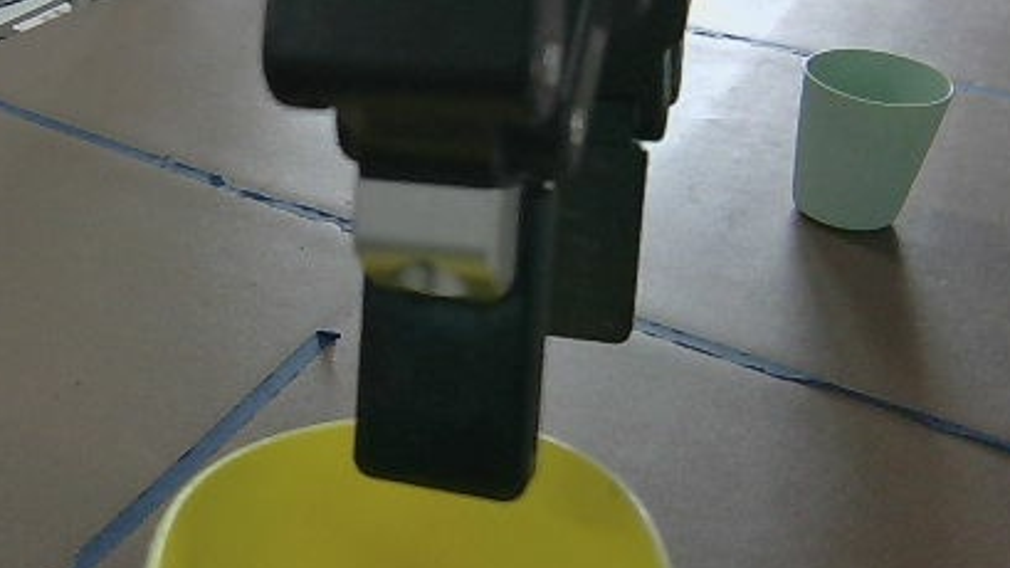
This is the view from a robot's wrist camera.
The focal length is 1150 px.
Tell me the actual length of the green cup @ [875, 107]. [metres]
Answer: 0.100 m
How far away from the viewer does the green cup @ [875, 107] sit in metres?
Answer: 0.590 m
